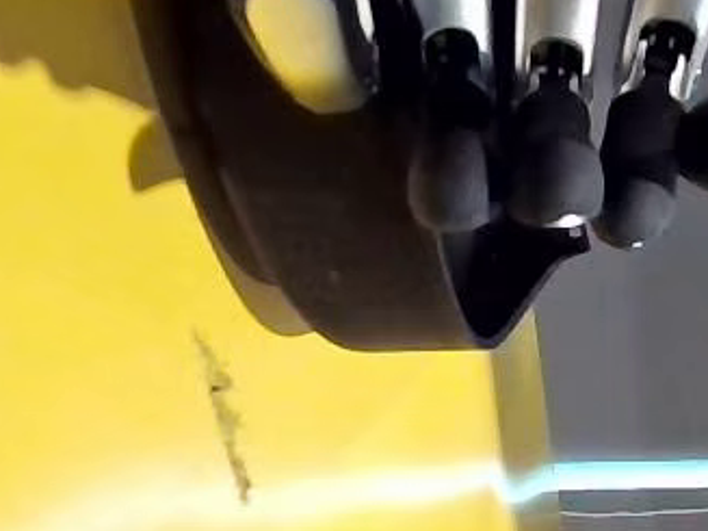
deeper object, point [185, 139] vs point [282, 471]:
point [282, 471]
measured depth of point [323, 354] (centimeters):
17.0
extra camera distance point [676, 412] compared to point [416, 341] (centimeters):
55.9
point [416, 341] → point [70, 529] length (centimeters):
6.4
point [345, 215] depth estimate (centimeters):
12.4
